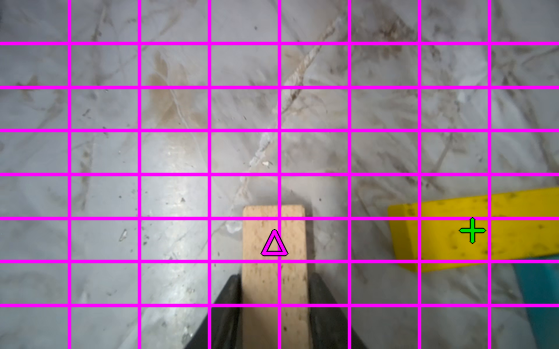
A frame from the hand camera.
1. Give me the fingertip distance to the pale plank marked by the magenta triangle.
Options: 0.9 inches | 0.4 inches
0.9 inches
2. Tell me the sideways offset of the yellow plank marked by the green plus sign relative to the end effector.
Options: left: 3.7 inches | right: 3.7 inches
right: 3.7 inches
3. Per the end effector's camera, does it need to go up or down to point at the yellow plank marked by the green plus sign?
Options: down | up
up
